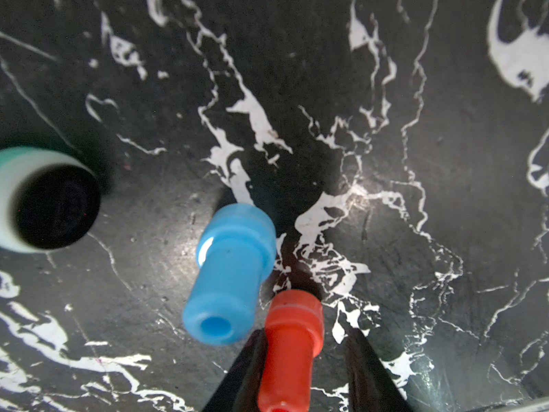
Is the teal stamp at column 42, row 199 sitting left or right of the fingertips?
left

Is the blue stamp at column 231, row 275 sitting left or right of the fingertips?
left

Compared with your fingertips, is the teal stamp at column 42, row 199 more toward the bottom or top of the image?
top

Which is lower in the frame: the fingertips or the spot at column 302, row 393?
the spot at column 302, row 393

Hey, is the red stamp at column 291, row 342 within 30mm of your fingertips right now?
yes

